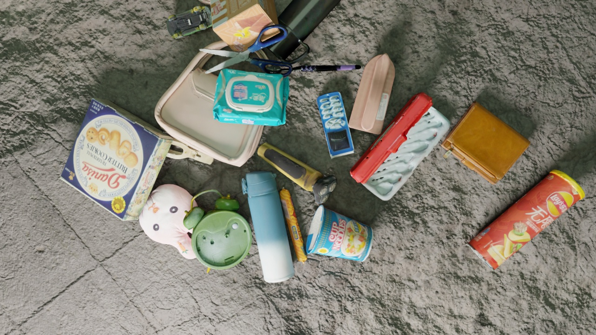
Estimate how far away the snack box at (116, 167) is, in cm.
83.4
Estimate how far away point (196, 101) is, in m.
0.771
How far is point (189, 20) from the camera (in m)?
0.801
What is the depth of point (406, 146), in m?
0.748
